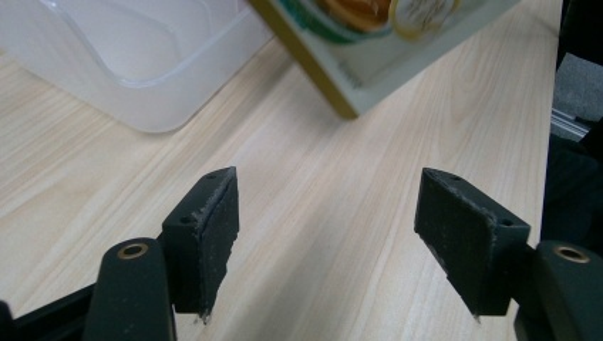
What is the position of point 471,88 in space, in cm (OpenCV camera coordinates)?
(14.1, -6.8, 25.5)

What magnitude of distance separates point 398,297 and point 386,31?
0.134 metres

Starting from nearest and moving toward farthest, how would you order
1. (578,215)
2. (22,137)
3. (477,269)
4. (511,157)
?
(477,269) < (22,137) < (511,157) < (578,215)

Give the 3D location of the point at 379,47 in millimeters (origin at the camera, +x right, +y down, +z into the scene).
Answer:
(38, -61, 153)

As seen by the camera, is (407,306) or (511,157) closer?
(407,306)

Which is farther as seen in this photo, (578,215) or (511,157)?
(578,215)

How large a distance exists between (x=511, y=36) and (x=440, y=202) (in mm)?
307

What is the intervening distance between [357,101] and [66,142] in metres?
0.175

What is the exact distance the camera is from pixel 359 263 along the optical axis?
168 mm

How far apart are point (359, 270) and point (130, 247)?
0.126 metres

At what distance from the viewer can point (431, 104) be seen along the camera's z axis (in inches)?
9.43

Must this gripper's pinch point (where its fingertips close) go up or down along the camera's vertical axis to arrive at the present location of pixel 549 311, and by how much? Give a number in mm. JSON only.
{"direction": "down", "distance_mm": 18}

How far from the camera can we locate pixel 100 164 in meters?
0.180

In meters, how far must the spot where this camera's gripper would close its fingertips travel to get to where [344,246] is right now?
0.069

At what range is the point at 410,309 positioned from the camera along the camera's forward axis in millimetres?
158

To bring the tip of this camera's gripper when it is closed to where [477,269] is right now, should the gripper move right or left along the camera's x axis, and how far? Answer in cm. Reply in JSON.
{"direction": "right", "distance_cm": 3.2}

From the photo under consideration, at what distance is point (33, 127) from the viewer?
0.613 ft

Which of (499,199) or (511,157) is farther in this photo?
(511,157)

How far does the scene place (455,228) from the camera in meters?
0.082

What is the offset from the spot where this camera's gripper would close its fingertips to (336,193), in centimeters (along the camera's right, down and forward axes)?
(1.2, 0.7, 7.5)

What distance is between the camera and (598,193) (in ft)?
0.900

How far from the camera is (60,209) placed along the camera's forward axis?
0.163 m

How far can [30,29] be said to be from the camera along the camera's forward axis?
0.470ft

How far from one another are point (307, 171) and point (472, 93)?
16.2 centimetres

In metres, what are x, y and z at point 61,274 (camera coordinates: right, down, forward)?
(-0.116, 0.050, 0.147)

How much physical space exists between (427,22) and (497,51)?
7.55 inches

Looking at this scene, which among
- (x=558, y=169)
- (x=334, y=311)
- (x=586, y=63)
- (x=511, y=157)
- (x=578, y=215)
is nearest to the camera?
(x=334, y=311)
